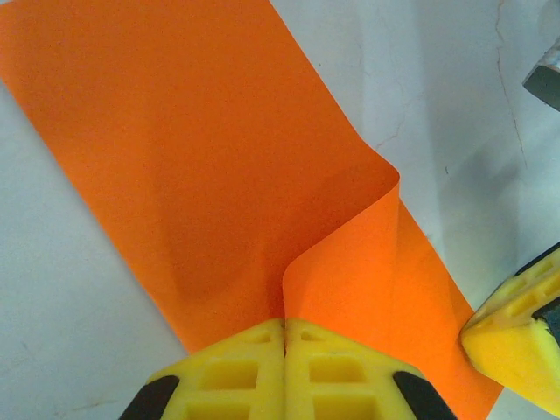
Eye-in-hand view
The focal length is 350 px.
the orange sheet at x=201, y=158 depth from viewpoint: 4.4 inches
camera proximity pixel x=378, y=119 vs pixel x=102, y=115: Pixel x=102, y=115
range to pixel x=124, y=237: 3.9 inches
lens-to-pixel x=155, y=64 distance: 4.5 inches
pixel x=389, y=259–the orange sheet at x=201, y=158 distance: 3.1 inches
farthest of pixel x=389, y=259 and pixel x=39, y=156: Pixel x=389, y=259
